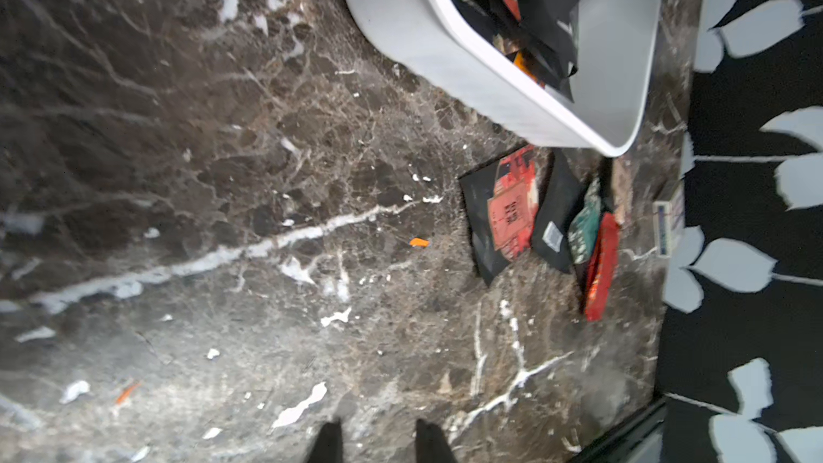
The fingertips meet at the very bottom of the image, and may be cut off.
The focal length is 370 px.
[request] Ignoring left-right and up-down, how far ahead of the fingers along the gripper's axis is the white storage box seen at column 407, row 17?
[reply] 111 mm
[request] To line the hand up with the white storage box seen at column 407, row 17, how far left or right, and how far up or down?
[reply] 8 mm to the right; 94 mm up
